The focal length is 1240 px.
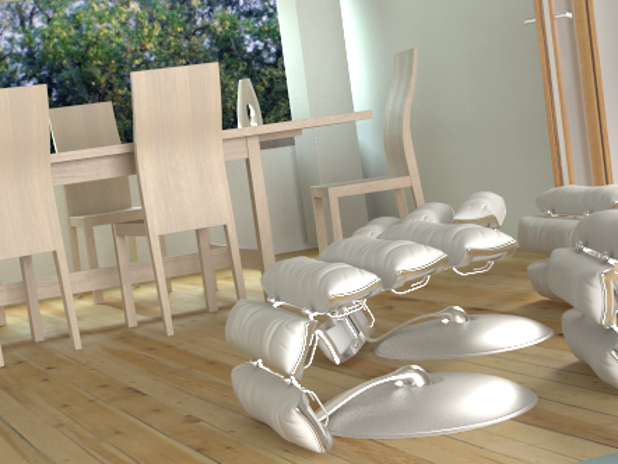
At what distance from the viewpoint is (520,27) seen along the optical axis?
19.3 ft

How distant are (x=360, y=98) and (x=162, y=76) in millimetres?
2937

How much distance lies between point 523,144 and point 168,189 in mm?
2013

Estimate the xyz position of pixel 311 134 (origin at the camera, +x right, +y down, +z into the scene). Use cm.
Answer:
(1, -56, 718)

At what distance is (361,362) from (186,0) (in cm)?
451

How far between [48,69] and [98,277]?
7.73 feet

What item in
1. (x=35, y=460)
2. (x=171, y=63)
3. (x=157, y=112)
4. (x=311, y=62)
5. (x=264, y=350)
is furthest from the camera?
(x=171, y=63)

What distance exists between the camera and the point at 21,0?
23.9 ft

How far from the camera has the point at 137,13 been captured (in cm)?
759

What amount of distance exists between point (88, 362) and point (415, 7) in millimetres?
3212

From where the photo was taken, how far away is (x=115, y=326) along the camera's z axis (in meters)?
5.21

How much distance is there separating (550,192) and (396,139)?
5.28ft

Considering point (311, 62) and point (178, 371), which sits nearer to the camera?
point (178, 371)

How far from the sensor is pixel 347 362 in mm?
3726

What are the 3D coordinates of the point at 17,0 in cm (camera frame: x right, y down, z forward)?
(-174, -138, 729)

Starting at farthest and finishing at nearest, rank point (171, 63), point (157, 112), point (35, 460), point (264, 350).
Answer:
point (171, 63) > point (157, 112) > point (35, 460) > point (264, 350)

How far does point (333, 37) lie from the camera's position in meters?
7.19

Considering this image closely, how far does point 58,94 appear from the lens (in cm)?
739

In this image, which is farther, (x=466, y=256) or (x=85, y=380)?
(x=85, y=380)

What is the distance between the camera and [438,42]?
658 cm

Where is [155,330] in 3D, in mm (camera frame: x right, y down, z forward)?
(-614, 395, 4926)

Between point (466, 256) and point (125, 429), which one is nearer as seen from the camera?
point (466, 256)

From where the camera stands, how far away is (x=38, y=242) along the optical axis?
182 inches
